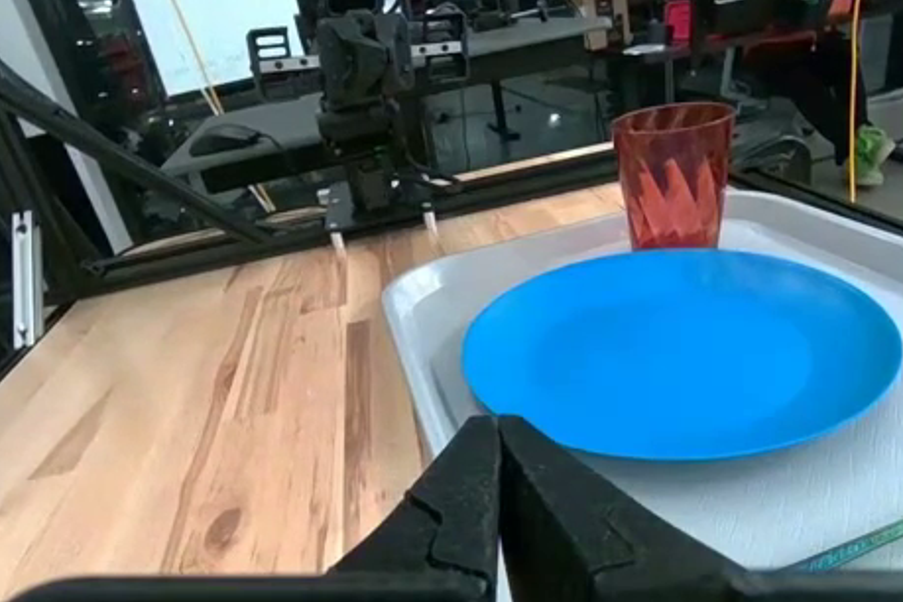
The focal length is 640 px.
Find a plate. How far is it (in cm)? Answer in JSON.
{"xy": [671, 353], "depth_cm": 40.1}
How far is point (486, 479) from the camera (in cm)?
7.9
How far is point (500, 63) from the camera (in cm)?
105.0
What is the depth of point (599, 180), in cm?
73.2
